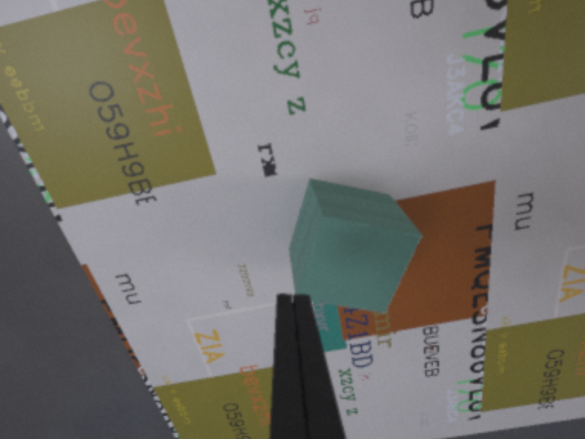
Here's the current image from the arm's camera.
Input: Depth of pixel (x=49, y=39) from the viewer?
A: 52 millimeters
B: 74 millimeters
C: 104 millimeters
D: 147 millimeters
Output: D
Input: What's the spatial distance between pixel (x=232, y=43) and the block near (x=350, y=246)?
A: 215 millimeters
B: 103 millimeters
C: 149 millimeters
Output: B
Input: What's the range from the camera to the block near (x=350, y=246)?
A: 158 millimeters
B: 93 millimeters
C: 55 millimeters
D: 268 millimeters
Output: A
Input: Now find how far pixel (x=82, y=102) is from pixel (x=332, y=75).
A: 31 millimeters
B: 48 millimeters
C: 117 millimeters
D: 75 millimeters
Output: C
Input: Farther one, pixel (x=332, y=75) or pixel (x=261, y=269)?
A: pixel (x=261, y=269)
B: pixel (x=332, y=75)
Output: A
